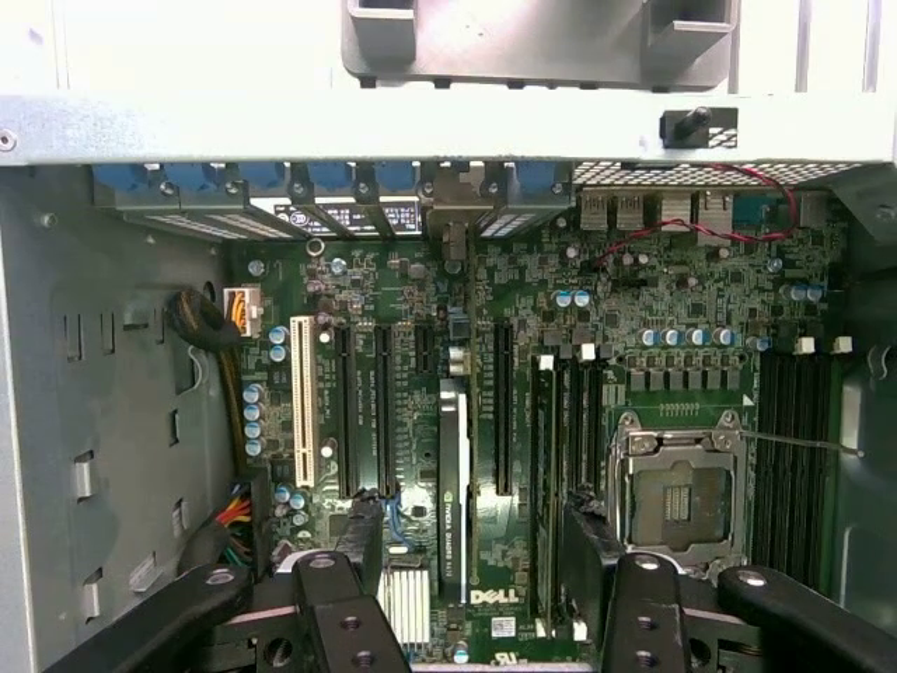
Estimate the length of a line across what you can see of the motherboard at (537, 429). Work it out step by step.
True size ≈ 27.4 cm
Opposite edges: (247, 455), (761, 410)
Apparent size = sqrt((761 - 247)^2 + (455 - 410)^2) = 516 px
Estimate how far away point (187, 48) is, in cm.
28.5
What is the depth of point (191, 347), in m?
0.236
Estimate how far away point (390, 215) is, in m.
0.208
